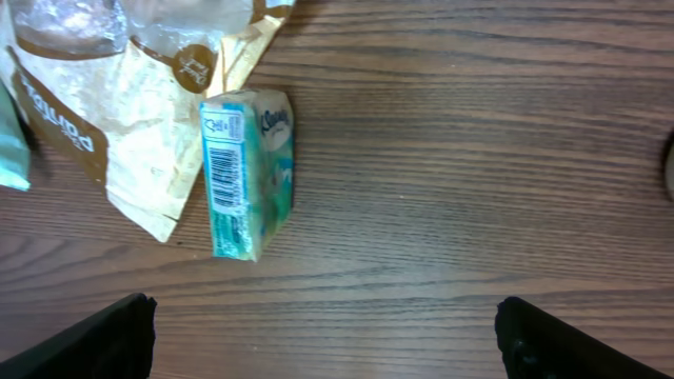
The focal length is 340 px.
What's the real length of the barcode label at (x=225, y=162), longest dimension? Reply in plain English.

Probably 3.1 centimeters.

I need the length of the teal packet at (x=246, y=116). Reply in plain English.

Maybe 7.7 centimeters.

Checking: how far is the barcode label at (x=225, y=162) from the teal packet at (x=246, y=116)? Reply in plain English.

My estimate is 2.2 centimeters.

